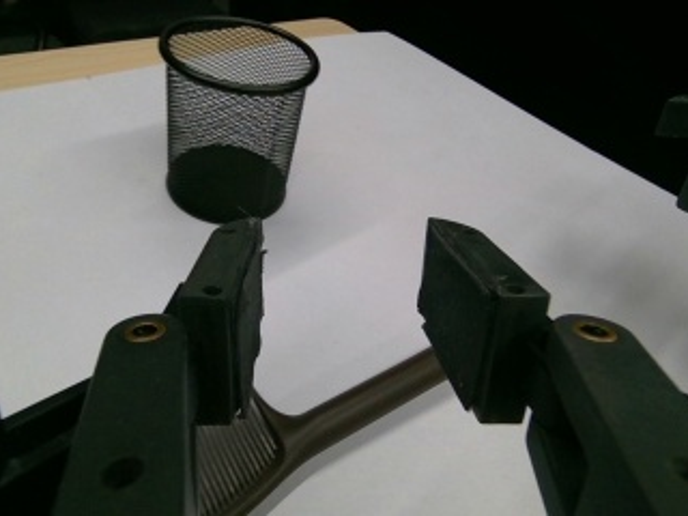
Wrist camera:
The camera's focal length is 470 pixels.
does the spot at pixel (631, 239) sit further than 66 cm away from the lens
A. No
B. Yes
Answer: A
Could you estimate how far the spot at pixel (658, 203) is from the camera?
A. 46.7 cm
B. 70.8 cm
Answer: A
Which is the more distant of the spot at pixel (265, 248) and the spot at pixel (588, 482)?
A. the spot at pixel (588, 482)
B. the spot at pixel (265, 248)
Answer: B
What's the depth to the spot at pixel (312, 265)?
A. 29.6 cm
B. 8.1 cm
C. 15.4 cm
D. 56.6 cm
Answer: A
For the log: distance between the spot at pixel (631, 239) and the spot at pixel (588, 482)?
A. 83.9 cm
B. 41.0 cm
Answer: B
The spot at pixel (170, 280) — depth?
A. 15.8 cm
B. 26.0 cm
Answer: B
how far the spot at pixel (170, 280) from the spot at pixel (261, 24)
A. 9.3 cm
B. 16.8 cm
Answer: B
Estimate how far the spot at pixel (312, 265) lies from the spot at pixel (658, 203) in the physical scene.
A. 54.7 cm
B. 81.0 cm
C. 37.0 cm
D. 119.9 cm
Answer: C
